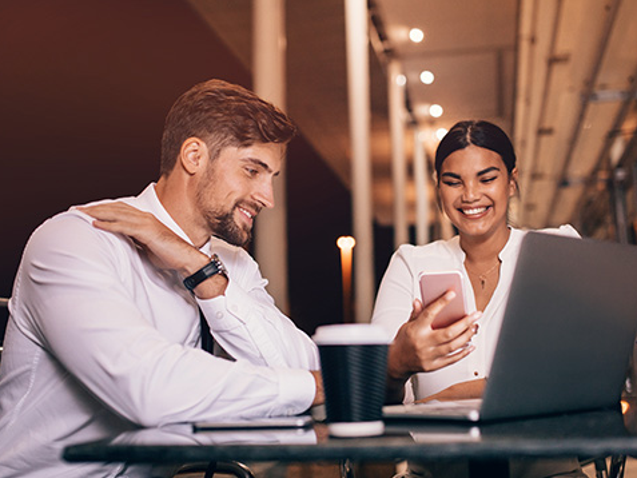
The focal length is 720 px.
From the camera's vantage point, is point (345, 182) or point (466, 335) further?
point (345, 182)

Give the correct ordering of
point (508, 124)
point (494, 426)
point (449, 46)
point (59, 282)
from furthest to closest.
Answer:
point (508, 124)
point (449, 46)
point (59, 282)
point (494, 426)

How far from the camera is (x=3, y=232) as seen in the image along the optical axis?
14.1ft

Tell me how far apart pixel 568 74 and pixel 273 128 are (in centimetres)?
564

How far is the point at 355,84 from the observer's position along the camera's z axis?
7305mm

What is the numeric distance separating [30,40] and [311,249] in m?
7.89

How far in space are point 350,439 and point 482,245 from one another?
135cm

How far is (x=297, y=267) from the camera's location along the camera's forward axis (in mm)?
12279

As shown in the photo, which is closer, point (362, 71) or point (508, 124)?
point (362, 71)

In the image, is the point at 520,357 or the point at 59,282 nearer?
the point at 520,357

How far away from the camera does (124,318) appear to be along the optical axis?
113cm

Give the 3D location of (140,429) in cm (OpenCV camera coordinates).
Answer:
(-26, 28, 107)

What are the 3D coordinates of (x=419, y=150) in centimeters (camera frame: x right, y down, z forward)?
(173, -151, 1226)

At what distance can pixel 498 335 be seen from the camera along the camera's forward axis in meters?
0.88

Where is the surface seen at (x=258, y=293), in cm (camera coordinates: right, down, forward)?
(-16, 14, 192)

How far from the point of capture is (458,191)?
2.08 metres

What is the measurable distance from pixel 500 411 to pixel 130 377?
0.52 metres

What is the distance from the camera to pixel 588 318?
1.03 meters

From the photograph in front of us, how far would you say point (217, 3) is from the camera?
23.5 feet

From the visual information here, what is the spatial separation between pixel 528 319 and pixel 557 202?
11921 mm

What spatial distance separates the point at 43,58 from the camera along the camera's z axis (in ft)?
15.5

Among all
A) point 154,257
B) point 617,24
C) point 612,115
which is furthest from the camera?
point 612,115

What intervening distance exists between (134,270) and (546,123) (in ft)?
26.5
